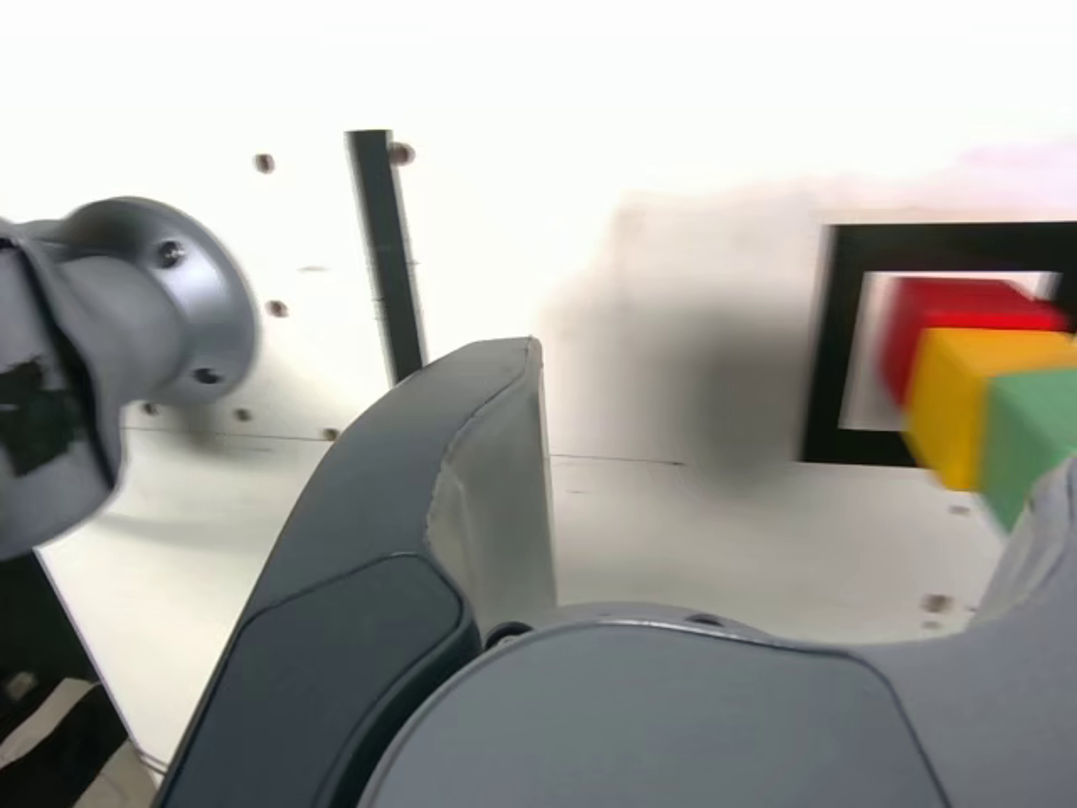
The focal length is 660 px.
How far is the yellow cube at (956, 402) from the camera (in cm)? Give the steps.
Actual span ≈ 4.9 cm
Edge pixels: (915, 455), (1015, 330)
Span in pixels = sqrt((1015 - 915)^2 + (455 - 330)^2) = 160 px
Depth = focal length * actual span / span in pixels = 660 * 4.9 / 160 = 20.2 cm
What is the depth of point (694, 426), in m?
0.299
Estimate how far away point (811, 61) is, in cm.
22.5
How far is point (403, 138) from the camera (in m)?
0.265
